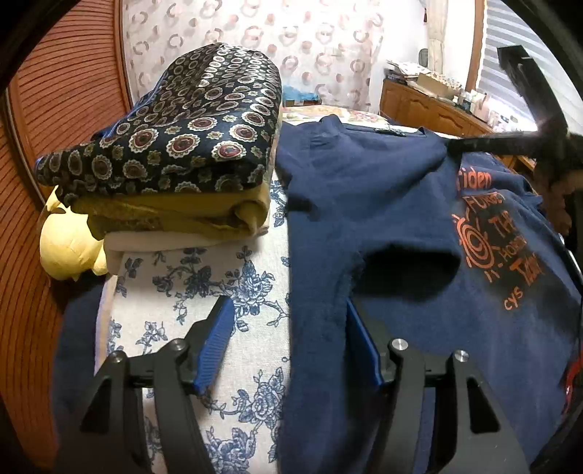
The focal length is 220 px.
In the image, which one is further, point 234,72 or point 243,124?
point 234,72

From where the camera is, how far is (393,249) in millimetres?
138

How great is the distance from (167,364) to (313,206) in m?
0.134

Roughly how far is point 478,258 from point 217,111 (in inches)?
9.44

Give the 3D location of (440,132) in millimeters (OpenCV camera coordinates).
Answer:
(1145, -826, 1259)

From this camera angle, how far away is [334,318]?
0.369 ft

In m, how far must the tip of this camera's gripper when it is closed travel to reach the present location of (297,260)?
0.026

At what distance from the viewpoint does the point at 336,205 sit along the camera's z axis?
163mm

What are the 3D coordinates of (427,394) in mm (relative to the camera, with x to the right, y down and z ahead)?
(76, 84, 84)

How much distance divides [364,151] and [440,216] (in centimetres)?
11.4

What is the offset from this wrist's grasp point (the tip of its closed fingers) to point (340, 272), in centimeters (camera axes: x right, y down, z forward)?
(3.1, -1.7, 0.0)

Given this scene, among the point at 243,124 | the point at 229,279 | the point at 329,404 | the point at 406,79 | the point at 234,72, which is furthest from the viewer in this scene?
the point at 406,79

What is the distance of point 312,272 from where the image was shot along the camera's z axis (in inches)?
5.25

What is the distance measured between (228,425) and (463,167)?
0.351 metres

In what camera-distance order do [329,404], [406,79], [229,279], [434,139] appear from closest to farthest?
1. [329,404]
2. [229,279]
3. [434,139]
4. [406,79]

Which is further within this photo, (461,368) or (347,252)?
(347,252)

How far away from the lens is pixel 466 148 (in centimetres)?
16.0

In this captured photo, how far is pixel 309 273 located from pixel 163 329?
9.6cm

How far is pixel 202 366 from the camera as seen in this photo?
6.7cm

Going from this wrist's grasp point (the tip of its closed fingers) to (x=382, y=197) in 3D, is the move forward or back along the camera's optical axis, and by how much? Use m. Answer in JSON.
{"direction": "forward", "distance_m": 0.043}

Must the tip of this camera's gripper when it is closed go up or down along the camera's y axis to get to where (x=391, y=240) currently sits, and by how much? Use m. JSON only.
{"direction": "up", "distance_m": 0.036}

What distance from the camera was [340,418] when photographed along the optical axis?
0.081 meters

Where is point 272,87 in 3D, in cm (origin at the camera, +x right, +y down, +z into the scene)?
(-1.6, -14.4, 17.2)

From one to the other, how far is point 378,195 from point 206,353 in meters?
0.167

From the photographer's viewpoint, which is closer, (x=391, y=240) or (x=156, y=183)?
(x=156, y=183)

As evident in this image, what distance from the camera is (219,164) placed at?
3.82 inches

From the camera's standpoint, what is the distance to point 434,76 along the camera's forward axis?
1.203 metres
